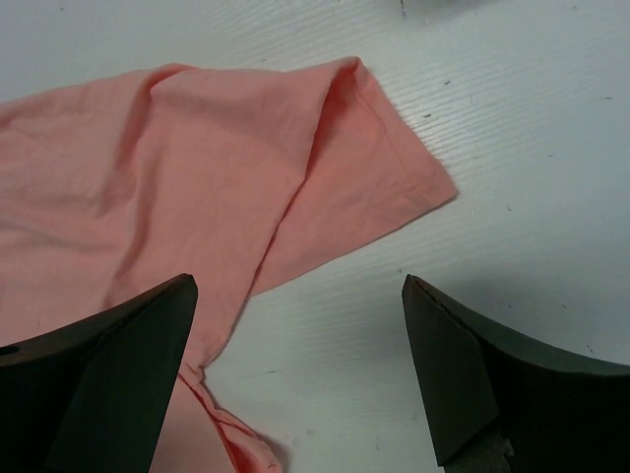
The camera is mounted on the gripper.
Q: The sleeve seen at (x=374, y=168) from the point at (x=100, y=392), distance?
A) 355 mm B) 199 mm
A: B)
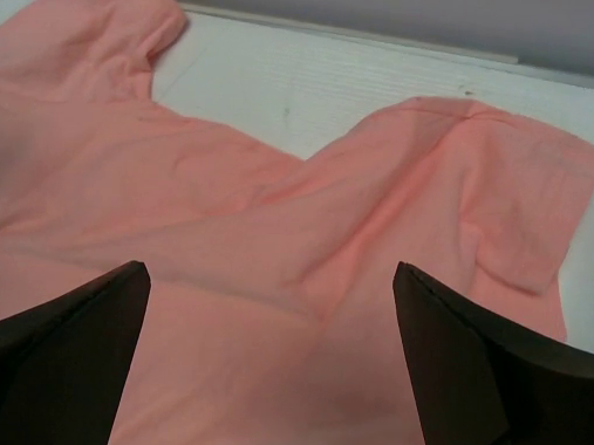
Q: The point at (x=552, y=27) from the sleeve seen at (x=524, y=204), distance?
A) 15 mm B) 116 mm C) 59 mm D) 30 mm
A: B)
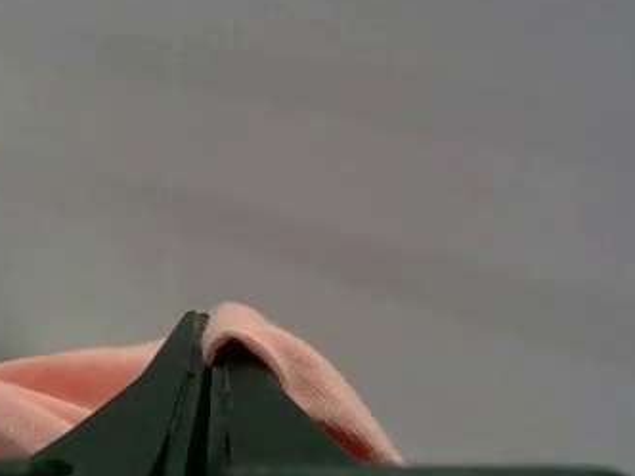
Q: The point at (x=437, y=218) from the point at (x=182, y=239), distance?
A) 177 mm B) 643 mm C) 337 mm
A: C)
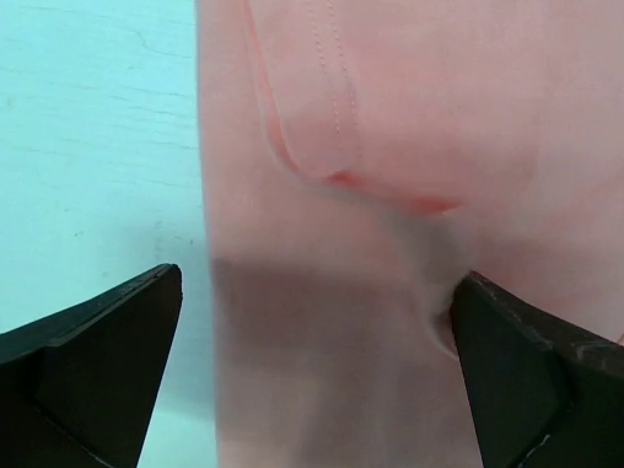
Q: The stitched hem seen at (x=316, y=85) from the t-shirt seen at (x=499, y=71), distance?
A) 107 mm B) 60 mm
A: B)
